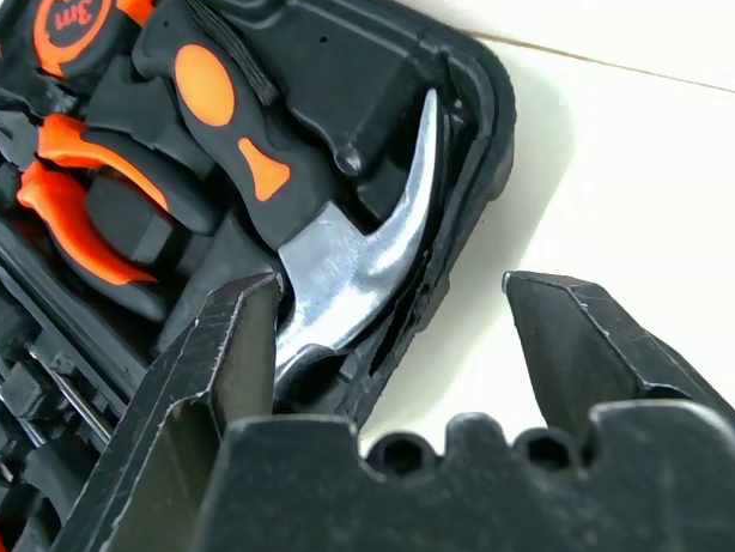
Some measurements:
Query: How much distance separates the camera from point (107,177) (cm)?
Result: 18.5 cm
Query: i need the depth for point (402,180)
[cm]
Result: 14.1 cm
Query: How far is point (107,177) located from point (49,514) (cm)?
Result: 12.9 cm
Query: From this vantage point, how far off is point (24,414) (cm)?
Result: 17.7 cm
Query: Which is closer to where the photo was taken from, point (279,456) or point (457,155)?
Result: point (279,456)
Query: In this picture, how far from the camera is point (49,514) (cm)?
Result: 17.1 cm
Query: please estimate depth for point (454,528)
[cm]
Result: 4.6 cm
